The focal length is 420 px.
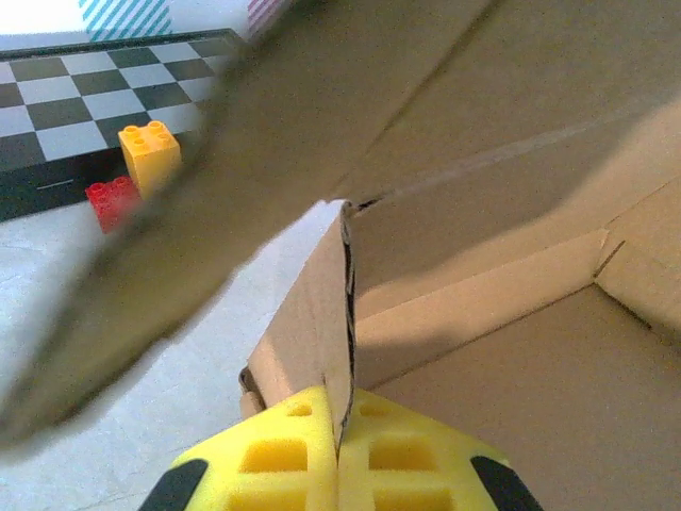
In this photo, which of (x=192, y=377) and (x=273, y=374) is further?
(x=192, y=377)

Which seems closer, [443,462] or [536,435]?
[443,462]

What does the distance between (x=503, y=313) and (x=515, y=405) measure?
5.8cm

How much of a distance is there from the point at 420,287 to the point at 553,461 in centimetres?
13.2

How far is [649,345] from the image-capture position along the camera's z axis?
29.1 centimetres

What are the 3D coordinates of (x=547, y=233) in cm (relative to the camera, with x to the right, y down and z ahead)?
(10.8, -1.2, 21.0)

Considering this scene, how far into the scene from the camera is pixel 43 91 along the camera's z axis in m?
0.34

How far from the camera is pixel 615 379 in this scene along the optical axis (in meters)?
0.27

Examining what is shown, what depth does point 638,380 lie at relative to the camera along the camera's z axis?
0.27 metres

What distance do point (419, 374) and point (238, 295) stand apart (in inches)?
4.99

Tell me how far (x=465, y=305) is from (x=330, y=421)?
0.610 ft

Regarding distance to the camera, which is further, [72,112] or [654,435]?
[72,112]

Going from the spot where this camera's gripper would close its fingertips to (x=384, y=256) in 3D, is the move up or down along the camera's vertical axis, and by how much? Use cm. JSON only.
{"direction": "up", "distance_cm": 3.5}

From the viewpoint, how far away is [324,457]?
0.06 meters

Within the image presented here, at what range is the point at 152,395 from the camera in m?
0.23

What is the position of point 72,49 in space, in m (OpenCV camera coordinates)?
(-0.248, -0.197, 0.392)

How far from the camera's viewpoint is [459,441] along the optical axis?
68mm

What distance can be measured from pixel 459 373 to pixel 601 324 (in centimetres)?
12.4

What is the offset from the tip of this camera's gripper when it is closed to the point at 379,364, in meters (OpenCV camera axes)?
(0.025, 0.026, 0.145)

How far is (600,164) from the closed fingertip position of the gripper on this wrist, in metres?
0.12

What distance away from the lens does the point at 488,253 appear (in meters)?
0.19

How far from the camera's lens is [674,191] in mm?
226

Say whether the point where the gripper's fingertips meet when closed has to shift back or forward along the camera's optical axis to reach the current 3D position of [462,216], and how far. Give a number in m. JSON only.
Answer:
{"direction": "forward", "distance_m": 0.037}

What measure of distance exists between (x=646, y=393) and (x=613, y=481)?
0.07m

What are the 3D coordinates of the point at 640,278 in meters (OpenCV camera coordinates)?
(0.204, 0.014, 0.277)

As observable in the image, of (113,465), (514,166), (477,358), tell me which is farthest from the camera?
(477,358)

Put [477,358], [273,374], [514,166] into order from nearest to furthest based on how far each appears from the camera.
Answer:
[514,166] → [273,374] → [477,358]
